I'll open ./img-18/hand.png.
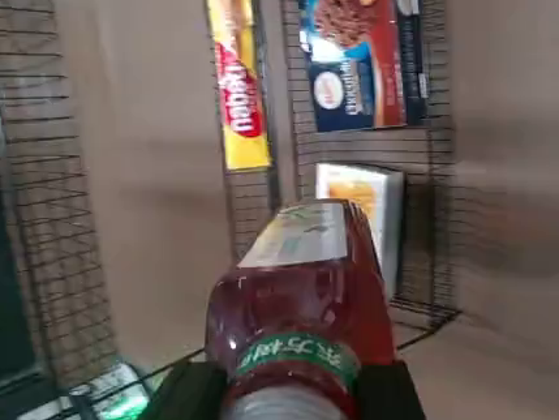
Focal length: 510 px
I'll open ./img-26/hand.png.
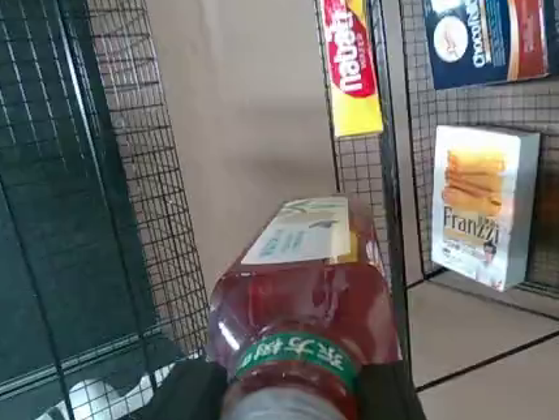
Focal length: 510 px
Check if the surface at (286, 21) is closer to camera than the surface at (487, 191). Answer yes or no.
No
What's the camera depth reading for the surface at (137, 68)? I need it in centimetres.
134.7 centimetres
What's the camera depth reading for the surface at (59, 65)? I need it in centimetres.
156.1 centimetres
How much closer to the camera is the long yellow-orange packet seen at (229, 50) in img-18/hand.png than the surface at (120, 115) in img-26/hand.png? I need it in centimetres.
115.3 centimetres
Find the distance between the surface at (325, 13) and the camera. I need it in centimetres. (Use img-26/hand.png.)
35.6 centimetres
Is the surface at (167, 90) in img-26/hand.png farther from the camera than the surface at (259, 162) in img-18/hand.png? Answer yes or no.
Yes
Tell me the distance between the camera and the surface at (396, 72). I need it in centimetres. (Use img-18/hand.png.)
48.6 centimetres
